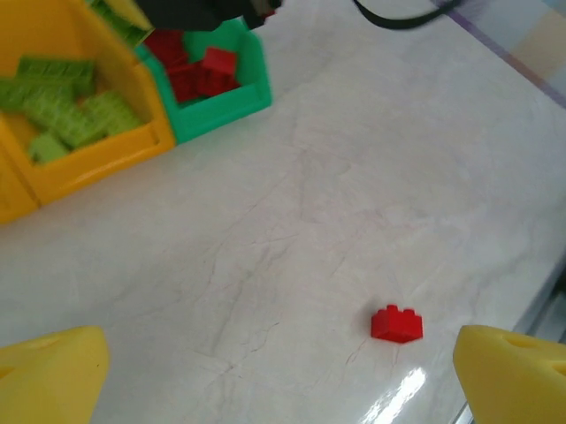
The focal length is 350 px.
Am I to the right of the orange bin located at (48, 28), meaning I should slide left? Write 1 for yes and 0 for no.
1
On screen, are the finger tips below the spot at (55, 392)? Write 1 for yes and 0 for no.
0
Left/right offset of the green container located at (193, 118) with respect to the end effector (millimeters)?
78 mm to the left
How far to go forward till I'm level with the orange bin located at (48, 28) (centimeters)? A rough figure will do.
Approx. 30 cm
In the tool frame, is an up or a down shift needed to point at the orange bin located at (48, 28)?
Up
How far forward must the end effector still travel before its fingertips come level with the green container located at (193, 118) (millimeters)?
Approx. 258 mm
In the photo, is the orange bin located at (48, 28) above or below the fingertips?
Above
